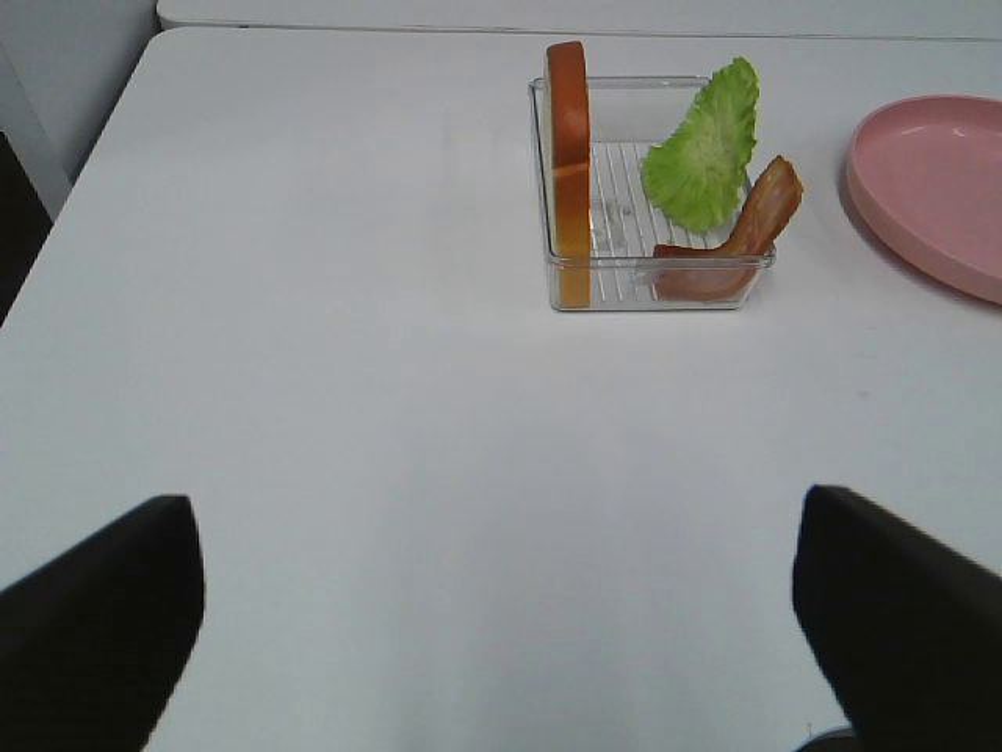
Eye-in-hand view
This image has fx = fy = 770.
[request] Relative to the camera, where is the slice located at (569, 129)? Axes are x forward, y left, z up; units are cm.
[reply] (40.6, -3.7, 11.1)
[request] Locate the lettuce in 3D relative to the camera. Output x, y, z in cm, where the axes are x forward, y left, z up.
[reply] (54.4, -13.8, 11.8)
